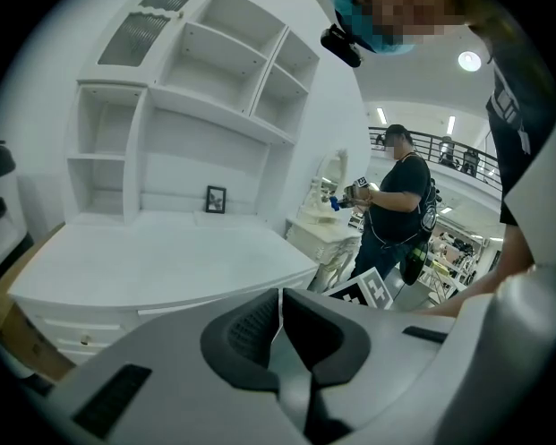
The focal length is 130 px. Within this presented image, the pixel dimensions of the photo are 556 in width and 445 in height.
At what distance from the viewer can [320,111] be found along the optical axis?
1.017 metres

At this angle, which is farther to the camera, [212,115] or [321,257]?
[321,257]

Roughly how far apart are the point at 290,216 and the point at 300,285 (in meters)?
0.846

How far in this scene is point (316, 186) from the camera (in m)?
1.324

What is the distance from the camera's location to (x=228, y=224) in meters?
0.714

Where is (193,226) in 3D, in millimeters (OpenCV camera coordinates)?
(-389, 20, 572)

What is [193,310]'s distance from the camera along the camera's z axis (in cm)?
6.6

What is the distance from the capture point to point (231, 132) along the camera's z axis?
0.703 meters

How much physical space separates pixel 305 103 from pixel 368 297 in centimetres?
92.4

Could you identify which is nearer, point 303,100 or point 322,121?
point 303,100

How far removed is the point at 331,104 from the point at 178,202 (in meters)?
1.580

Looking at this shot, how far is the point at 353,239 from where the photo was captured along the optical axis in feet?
4.661

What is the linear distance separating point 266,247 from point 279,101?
0.961m

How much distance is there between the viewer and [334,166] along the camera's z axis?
4.902 ft

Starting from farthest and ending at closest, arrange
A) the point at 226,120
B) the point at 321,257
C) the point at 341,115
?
the point at 341,115 → the point at 321,257 → the point at 226,120

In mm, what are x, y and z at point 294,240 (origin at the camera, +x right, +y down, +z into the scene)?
(151, 168, 1253)

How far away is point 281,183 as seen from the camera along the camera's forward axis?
0.787 m

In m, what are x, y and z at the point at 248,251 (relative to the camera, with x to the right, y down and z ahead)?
(-0.119, 0.115, 0.531)

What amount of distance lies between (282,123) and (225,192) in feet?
1.911

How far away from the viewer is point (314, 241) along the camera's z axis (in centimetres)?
107.6

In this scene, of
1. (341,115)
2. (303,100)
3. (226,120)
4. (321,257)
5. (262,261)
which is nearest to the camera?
(262,261)

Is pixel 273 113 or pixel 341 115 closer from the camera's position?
pixel 273 113

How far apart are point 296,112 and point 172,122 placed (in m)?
0.686
